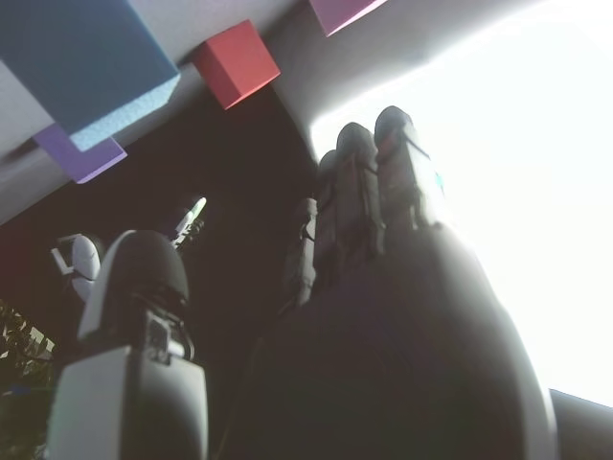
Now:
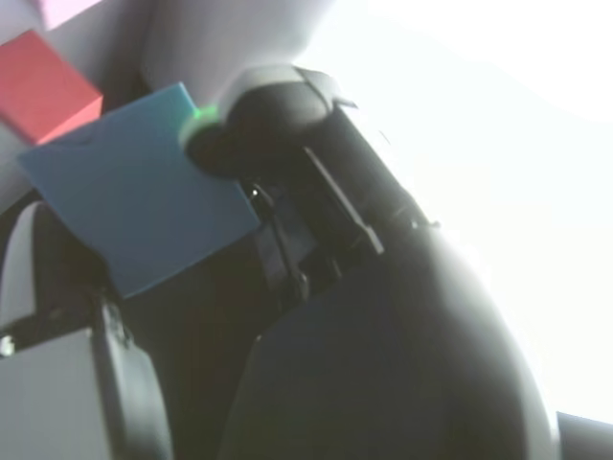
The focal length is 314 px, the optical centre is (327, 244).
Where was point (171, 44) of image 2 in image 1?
[307, 37]
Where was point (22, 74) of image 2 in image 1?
[240, 48]
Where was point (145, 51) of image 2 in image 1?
[277, 37]
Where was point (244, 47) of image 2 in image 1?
[371, 50]
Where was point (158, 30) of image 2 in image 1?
[298, 24]
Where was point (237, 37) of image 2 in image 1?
[367, 42]
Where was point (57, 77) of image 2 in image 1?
[259, 54]
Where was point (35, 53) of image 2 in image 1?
[249, 35]
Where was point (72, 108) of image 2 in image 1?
[263, 77]
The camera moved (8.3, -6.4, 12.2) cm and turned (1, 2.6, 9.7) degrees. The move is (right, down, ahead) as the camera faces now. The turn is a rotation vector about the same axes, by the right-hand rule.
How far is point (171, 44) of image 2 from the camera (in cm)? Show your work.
Same point in image 1: (307, 37)
Lens distortion: small
Corrected for the turn = (307, 37) rotated by (-1, -2.6, -9.7) degrees = (259, 51)
Parallax in x = 259 − 171 = 88 px
Pixels from centre = 259 − 327 = -68 px
Depth = (focal length × move right − pixels from centre × move ahead) ÷ parallax = (314 × 8.3 − (-68) × 12.2) ÷ 88 = (2606.2 − (-829.6)) ÷ 88 = 3435.8 ÷ 88 = 39.0 cm
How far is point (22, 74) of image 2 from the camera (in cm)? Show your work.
Same point in image 1: (240, 48)
Lens distortion: too large to triangulate
Depth ≈ 23.3 cm
